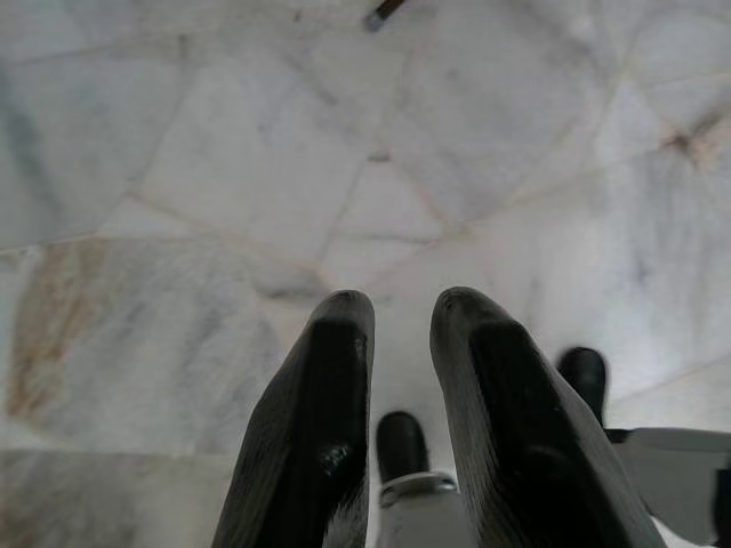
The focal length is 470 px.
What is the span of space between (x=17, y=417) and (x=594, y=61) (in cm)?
105.9

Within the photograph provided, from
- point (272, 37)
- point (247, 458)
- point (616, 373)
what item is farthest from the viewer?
point (272, 37)

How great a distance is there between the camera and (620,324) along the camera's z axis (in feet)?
2.21

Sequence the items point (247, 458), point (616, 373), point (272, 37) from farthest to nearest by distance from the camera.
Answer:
point (272, 37), point (616, 373), point (247, 458)

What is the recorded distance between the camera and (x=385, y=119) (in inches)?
29.11

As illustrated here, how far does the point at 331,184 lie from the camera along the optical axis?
0.73 m

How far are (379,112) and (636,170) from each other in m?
0.41

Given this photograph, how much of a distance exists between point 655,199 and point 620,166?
0.234 ft

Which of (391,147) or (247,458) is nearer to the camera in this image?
(247,458)

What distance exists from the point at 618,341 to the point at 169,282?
68.0 cm

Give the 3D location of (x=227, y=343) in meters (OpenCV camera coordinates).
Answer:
(-0.212, 0.103, 0.697)

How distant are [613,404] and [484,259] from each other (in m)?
0.28

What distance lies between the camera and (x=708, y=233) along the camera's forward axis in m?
0.69

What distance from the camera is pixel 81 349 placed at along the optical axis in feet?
2.33

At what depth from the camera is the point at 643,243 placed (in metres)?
0.69

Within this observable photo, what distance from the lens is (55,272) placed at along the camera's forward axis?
756 millimetres

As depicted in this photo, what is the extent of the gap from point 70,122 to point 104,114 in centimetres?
6.6

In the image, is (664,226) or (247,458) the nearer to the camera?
(247,458)

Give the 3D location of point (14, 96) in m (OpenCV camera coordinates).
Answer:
(-0.652, -0.328, 0.849)

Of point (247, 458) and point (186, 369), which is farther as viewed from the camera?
point (186, 369)

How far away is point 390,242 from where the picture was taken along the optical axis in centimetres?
70.8

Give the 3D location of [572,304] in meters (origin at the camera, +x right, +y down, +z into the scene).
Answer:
(0.300, 0.044, 0.682)

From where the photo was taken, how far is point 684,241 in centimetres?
69.0
